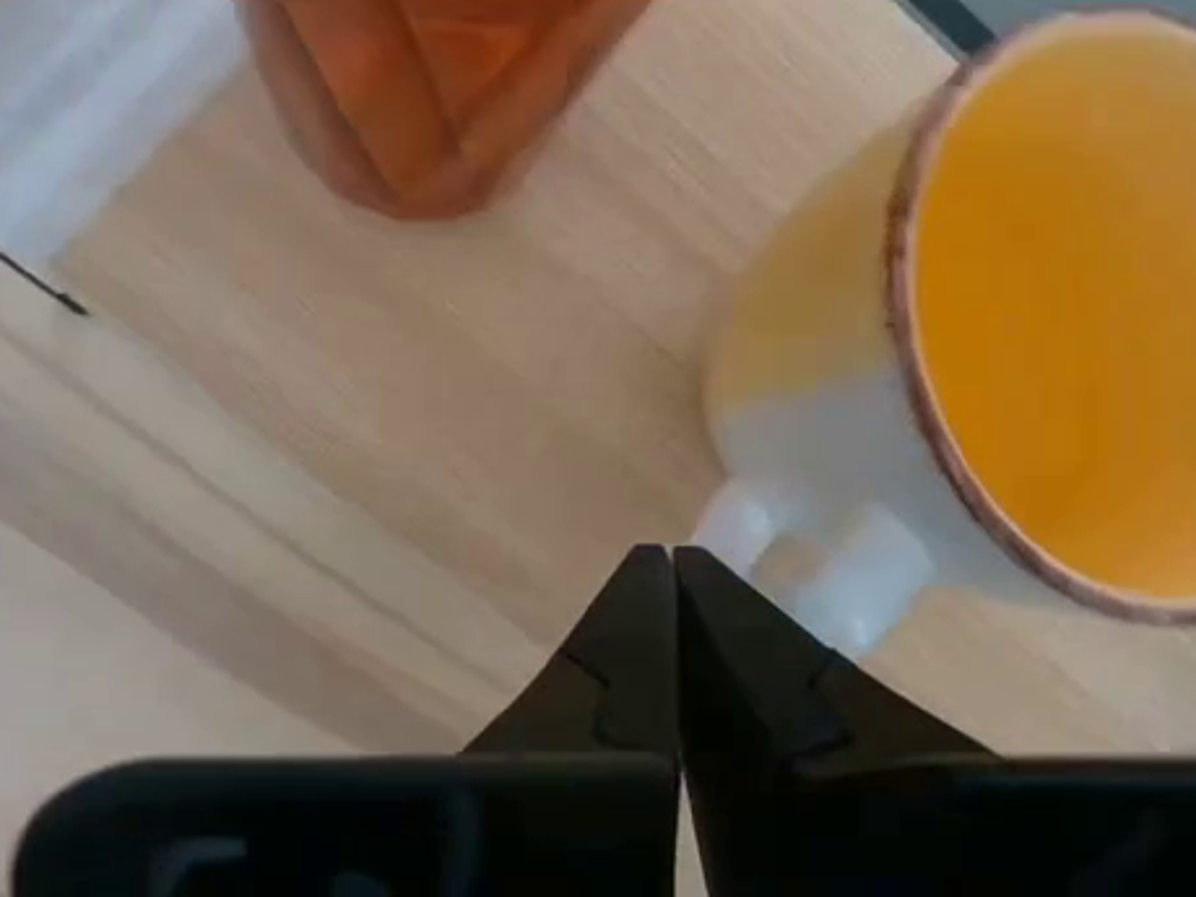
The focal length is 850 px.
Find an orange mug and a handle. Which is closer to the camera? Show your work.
Orange mug: pixel (1051, 367), depth ~ 15.9 cm
Handle: pixel (848, 601), depth ~ 12.5 cm
Comparison: 12.5 < 15.9
Closer: handle
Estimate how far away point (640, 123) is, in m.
0.20
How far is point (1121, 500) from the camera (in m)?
0.15
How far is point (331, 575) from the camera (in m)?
0.34
